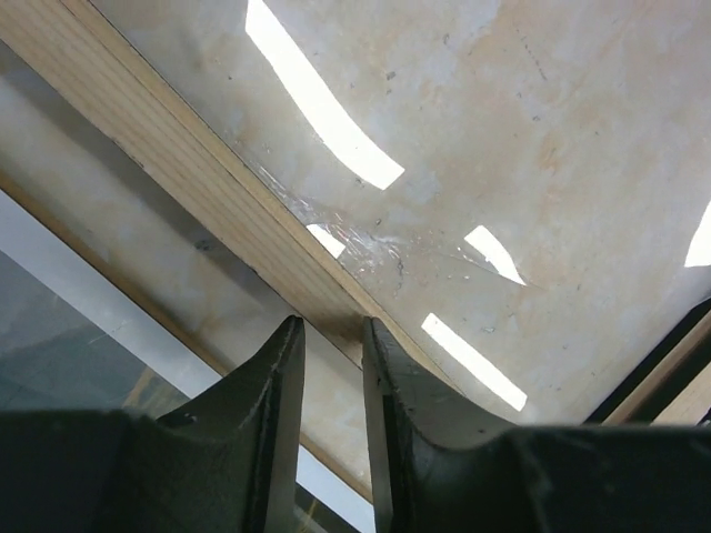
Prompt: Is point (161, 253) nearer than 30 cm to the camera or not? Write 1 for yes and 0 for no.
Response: 1

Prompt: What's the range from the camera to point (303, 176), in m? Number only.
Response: 0.150

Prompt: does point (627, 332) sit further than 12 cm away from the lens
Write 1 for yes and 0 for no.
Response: 1

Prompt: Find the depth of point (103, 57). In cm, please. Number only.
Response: 11.0

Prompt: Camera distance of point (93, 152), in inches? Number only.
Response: 4.9

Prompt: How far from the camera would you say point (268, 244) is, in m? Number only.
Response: 0.134

